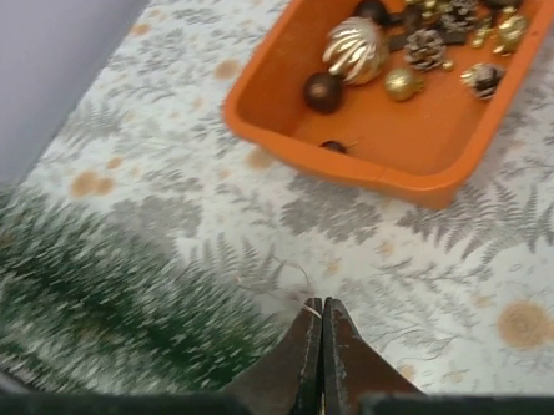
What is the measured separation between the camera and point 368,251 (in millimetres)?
515

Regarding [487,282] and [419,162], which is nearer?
[487,282]

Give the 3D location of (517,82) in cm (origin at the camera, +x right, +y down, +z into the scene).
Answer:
(21.2, -11.1, 42.1)

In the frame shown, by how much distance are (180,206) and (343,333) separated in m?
0.558

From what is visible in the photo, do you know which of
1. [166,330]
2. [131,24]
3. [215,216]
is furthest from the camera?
[131,24]

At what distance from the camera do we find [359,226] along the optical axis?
0.533m

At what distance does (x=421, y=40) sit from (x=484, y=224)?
0.784ft

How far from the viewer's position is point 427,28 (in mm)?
611

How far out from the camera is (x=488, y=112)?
41.7 cm

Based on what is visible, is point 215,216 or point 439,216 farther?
point 215,216

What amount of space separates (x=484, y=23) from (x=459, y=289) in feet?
1.096

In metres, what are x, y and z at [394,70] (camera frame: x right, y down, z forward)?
(0.137, -0.158, 0.568)

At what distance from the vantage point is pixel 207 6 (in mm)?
834

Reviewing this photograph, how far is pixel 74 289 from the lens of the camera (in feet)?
0.925

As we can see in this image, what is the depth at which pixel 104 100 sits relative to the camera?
2.683ft

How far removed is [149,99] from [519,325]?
1.998ft

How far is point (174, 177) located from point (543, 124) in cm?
45.8

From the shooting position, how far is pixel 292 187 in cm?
59.3

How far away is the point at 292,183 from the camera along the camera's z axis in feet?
1.957

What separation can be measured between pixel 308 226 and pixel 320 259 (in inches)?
1.81

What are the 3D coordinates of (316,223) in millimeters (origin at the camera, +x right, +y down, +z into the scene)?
(45, 19, 556)

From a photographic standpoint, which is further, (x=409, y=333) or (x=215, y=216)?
(x=215, y=216)

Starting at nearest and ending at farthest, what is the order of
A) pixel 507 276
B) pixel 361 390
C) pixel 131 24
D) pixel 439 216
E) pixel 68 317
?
1. pixel 361 390
2. pixel 68 317
3. pixel 507 276
4. pixel 439 216
5. pixel 131 24
